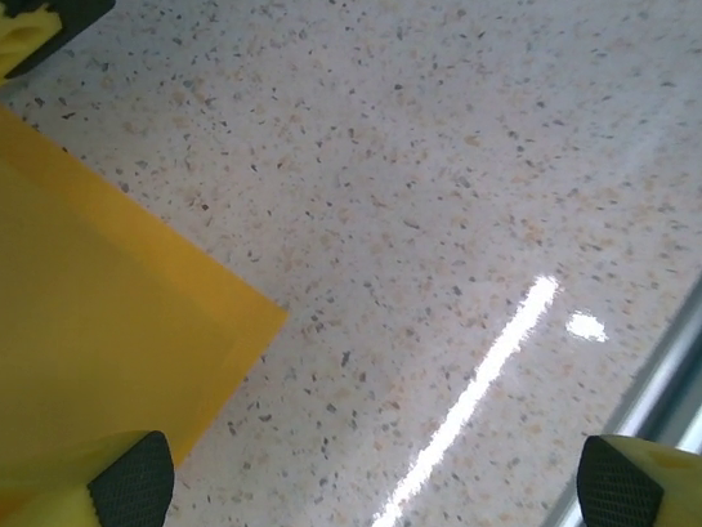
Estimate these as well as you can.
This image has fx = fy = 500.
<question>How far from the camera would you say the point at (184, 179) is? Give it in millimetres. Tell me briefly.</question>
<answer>The depth of the point at (184, 179) is 177 millimetres.</answer>
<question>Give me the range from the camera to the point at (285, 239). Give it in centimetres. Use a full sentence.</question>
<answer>The camera sees the point at (285, 239) at a depth of 18.0 centimetres.</answer>
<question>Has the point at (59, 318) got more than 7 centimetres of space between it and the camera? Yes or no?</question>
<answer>Yes.</answer>
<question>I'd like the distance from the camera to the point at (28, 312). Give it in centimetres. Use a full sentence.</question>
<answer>The range from the camera to the point at (28, 312) is 16.5 centimetres.</answer>
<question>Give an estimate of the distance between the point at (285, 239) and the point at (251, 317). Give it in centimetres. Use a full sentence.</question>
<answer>The direct distance between the point at (285, 239) and the point at (251, 317) works out to 3.0 centimetres.</answer>
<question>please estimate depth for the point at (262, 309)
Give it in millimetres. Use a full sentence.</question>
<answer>In this image, the depth of the point at (262, 309) is roughly 176 millimetres.</answer>
